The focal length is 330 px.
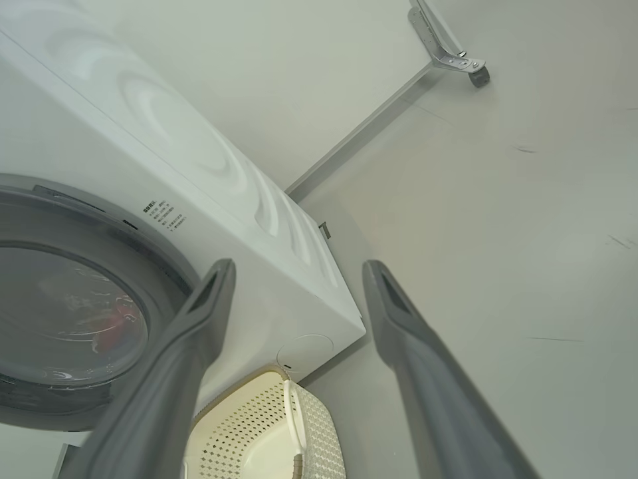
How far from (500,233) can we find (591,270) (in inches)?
5.75

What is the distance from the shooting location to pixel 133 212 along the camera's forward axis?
366 millimetres

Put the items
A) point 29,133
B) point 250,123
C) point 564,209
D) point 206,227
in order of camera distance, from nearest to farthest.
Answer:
point 29,133 → point 206,227 → point 564,209 → point 250,123

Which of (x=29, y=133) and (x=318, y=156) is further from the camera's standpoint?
(x=318, y=156)

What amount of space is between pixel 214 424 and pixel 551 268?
2.026 ft

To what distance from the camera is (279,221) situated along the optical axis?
0.59 metres

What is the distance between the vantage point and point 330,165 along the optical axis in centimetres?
115.9

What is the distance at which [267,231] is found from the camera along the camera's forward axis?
0.52 metres

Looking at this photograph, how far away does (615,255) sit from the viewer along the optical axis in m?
0.47

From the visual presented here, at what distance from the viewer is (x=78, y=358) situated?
1.703ft

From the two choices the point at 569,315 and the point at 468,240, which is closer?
the point at 569,315

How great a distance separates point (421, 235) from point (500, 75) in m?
0.50

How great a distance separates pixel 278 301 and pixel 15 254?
0.36m

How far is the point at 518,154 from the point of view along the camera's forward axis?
2.230ft

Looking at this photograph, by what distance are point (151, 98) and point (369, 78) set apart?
66.8 centimetres

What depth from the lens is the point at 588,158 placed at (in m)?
0.58

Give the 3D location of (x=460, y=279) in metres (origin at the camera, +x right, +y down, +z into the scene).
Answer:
(0.241, 0.068, 0.592)

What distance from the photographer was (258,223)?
0.50 metres

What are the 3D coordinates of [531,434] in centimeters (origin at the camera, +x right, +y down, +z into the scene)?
(25.0, 23.0, 40.4)

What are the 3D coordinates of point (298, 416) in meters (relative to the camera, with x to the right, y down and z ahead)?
(-0.029, 0.248, 0.461)

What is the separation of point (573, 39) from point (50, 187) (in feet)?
3.43

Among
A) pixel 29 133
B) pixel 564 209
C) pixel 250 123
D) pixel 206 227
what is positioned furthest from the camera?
pixel 250 123

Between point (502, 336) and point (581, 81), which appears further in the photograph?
point (581, 81)
